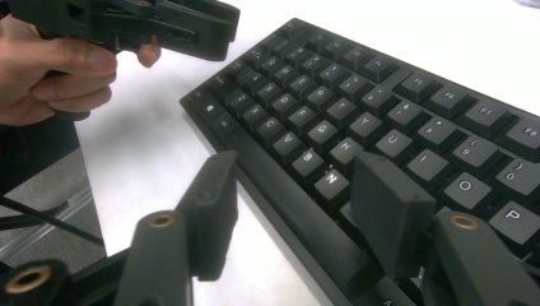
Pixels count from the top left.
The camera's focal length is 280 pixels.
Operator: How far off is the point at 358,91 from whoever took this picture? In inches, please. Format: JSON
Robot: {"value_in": 6.7}
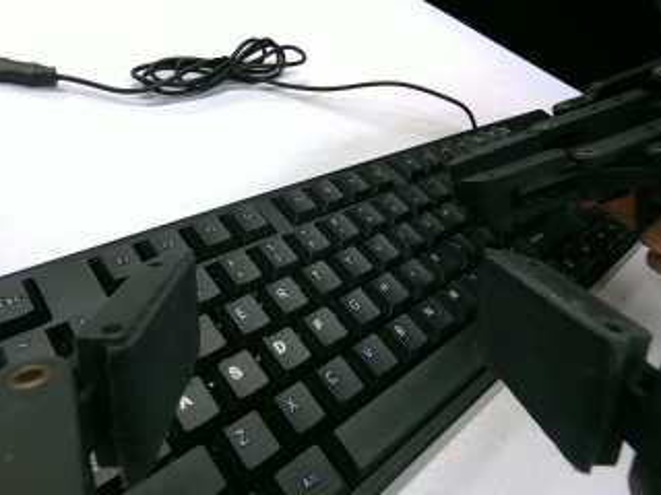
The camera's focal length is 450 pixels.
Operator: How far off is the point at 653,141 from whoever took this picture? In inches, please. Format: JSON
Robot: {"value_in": 6.6}
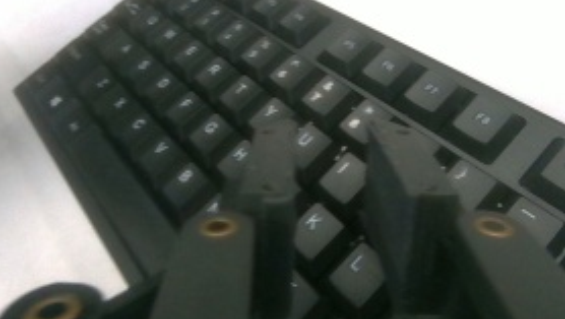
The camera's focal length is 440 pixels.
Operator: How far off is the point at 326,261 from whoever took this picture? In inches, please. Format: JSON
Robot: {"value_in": 5.1}
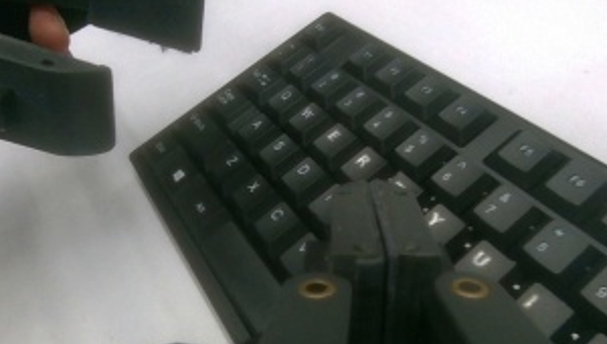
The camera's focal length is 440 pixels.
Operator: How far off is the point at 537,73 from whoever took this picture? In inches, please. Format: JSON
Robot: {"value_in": 7.4}
